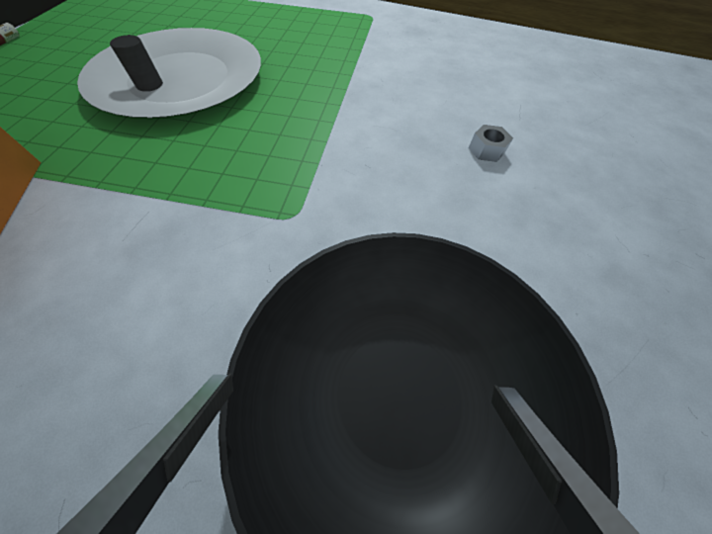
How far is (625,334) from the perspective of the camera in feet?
0.639

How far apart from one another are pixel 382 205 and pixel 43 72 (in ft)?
1.433

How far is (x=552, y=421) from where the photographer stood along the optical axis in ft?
0.466

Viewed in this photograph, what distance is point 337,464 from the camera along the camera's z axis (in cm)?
14.8

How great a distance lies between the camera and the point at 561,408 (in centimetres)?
14.1

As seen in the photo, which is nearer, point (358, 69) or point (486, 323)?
point (486, 323)

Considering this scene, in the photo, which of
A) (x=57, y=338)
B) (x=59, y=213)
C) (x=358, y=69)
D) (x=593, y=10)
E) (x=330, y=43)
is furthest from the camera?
(x=593, y=10)

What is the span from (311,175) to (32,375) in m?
0.233

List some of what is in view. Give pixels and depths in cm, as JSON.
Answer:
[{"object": "nut", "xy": [488, 147], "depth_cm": 26.8}, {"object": "plate", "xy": [182, 69], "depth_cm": 33.8}, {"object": "bowl", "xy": [402, 397], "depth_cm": 16.7}, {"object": "cylinder", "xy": [136, 62], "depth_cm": 29.0}]

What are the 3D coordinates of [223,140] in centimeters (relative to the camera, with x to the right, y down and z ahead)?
(-13.2, -12.6, 28.2)

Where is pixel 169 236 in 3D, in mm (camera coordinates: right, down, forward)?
(-147, -24, 223)

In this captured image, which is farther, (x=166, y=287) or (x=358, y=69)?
(x=358, y=69)

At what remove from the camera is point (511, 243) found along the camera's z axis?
23.1 cm

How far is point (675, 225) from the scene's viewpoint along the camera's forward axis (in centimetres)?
24.6

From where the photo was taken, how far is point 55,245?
0.709ft

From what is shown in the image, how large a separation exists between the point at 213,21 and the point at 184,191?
0.343 meters

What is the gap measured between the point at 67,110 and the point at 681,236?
600 mm

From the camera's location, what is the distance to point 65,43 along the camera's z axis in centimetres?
36.9
